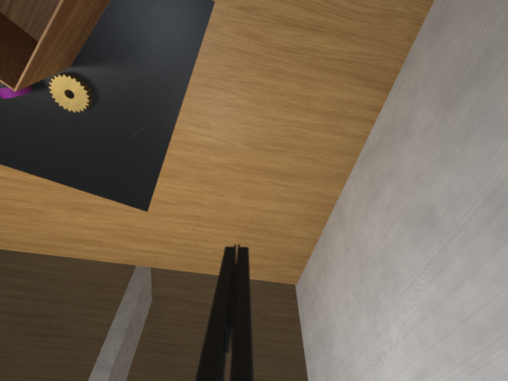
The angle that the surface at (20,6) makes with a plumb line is 90 deg.
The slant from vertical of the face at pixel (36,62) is 0 deg.
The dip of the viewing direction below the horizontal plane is 53 deg.
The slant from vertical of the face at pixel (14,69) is 0 deg.
